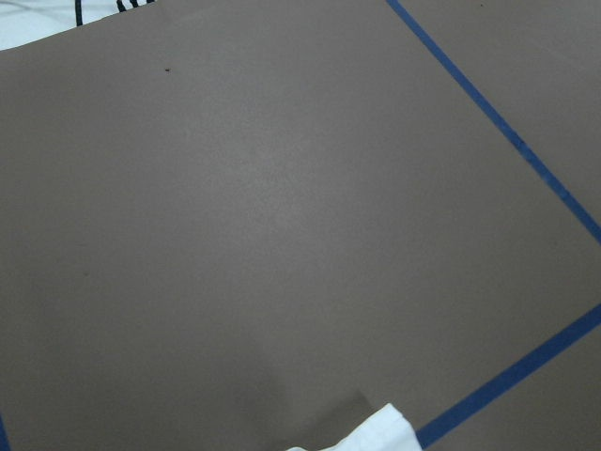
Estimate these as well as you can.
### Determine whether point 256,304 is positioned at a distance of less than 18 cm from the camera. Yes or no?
No

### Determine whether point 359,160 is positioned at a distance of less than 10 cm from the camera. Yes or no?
No

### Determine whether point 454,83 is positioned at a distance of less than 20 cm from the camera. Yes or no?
No

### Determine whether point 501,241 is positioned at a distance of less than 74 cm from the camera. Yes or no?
Yes

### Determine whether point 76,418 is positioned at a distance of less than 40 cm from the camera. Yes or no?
Yes

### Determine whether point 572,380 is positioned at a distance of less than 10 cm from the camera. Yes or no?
No

